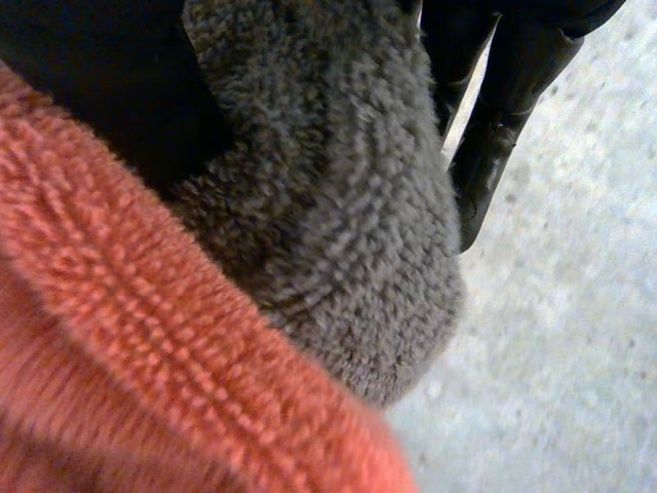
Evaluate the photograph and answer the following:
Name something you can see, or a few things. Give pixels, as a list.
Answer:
- ribbed orange towel (123, 361)

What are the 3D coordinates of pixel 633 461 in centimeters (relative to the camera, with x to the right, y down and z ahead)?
(37.0, 26.2, 48.1)

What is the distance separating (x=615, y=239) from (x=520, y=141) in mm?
165

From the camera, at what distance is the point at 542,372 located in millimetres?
488

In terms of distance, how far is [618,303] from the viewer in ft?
1.587

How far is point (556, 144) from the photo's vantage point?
48.9cm

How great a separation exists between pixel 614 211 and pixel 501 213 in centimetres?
13.5

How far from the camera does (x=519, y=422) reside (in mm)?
489

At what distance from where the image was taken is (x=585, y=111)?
488 millimetres

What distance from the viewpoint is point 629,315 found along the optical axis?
0.483 m

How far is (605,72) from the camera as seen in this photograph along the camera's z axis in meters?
0.487

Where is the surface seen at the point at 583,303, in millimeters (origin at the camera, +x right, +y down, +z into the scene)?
(313, 73, 486)

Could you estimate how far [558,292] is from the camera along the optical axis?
488mm

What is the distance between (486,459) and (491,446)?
18mm

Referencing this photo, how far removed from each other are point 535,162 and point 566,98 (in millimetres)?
88
